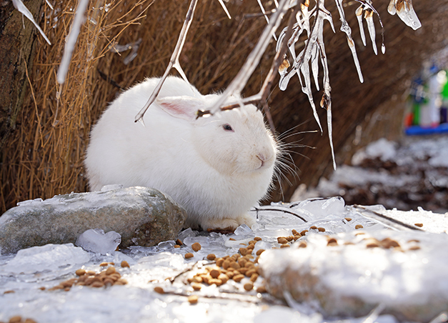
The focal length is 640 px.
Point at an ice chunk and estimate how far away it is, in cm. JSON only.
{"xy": [98, 241], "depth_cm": 95.0}
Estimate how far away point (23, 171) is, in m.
1.25
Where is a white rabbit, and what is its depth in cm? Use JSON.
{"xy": [185, 152], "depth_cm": 108.5}
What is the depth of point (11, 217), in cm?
95.0
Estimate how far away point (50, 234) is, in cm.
95.3
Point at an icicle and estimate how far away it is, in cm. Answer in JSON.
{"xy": [371, 28], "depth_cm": 94.6}
